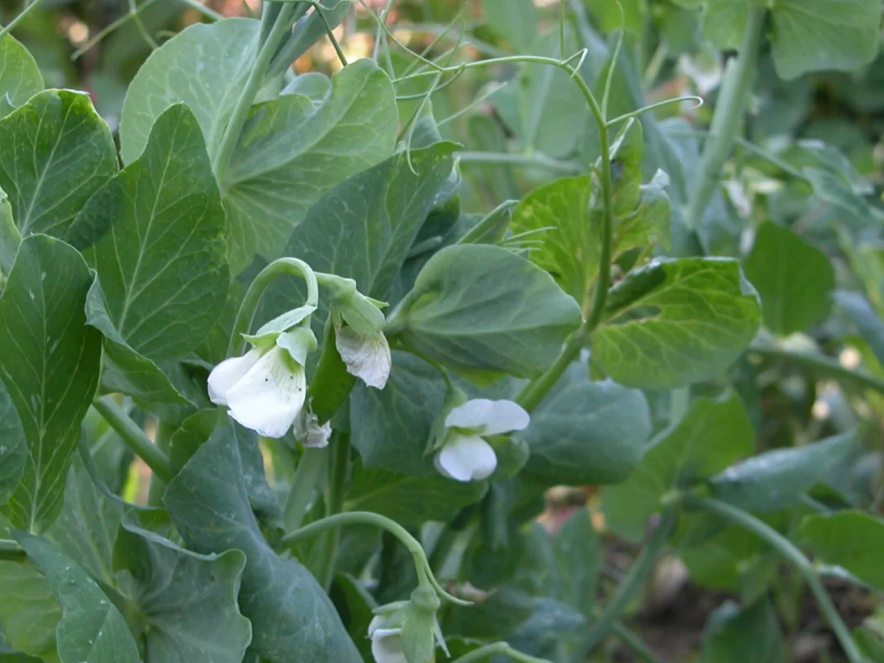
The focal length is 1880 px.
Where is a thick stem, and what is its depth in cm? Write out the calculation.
Location: (727, 116)
Edges: (693, 229), (760, 5)
Size in the image = √((760 − 693)² + (229 − 5)²) = 234 px
True size ≈ 5.6 cm
Distance = focal length × true size ÷ size in the image = 1880 × 5.6 ÷ 234 = 45.0 cm
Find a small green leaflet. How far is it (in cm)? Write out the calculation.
Location: (44, 368)
Edges: (42, 530), (46, 237)
Size in the image = √((46 − 42)² + (530 − 237)²) = 293 px
True size ≈ 4.8 cm
Distance = focal length × true size ÷ size in the image = 1880 × 4.8 ÷ 293 = 30.8 cm
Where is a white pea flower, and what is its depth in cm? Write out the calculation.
Location: (268, 375)
Edges: (240, 425), (306, 305)
Size in the image = √((306 − 240)² + (425 − 305)²) = 137 px
True size ≈ 2.2 cm
Distance = focal length × true size ÷ size in the image = 1880 × 2.2 ÷ 137 = 30.2 cm
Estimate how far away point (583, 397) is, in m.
0.402
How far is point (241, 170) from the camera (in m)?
0.347
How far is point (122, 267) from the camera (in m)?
0.326
